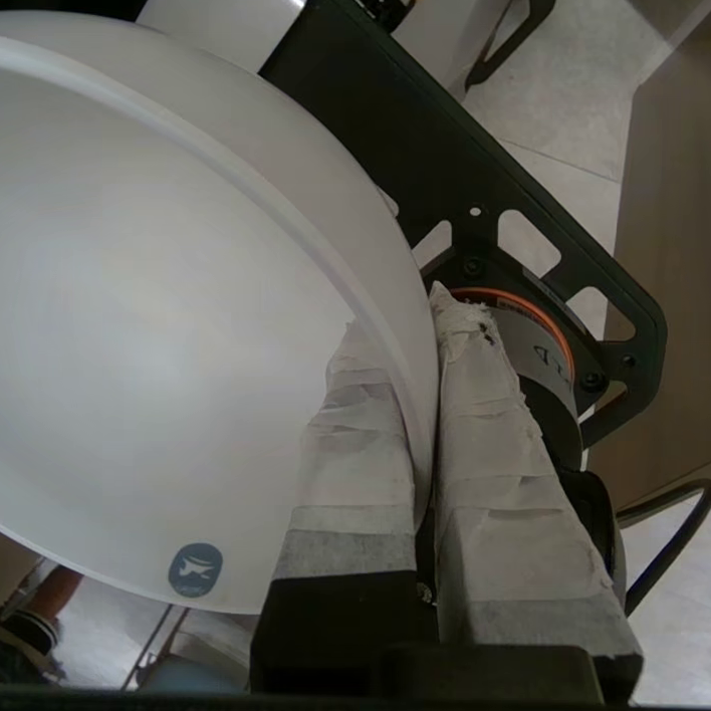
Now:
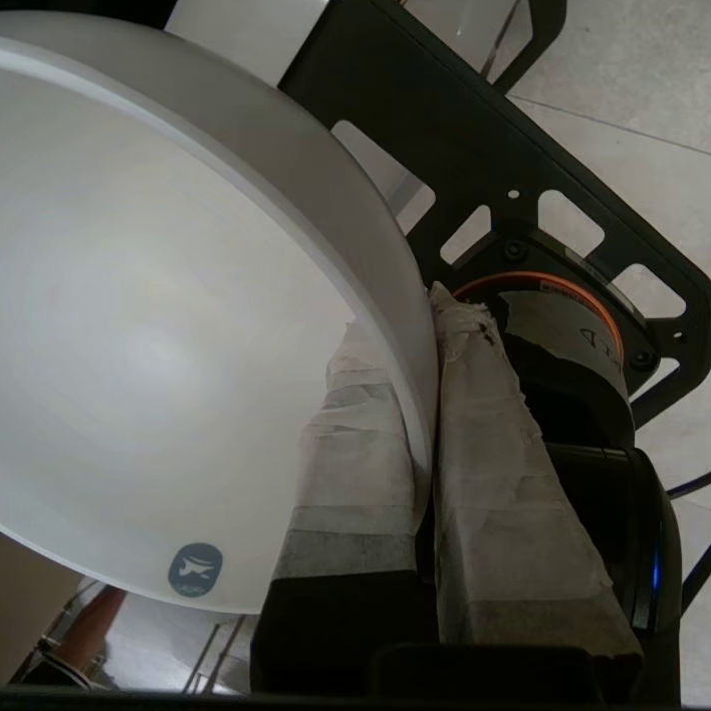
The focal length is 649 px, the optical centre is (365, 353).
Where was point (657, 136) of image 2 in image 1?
[562, 160]
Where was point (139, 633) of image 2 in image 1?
[95, 610]
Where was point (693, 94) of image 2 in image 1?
[587, 131]
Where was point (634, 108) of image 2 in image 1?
[545, 138]
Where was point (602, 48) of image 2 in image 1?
[522, 92]
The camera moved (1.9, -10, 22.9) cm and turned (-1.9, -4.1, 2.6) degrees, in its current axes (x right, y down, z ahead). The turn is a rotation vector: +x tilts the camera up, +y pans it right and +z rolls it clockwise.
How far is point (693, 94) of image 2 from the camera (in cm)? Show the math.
In image 1: (587, 131)
Lens distortion: small
With the camera's turn undone = (587, 131) rotated by (1.9, 4.1, -2.6) degrees = (632, 89)
Shift in x = 632 - 693 = -61 px
Pixels from centre = 632 - 365 = 267 px
Depth = (focal length * move right - pixels from centre * move ahead) / shift = (649 * 1.9 - 267 * 22.9) / (-61) = (1233.1 - 6114.3) / (-61) = -4881.2 / (-61) = 80.0 cm
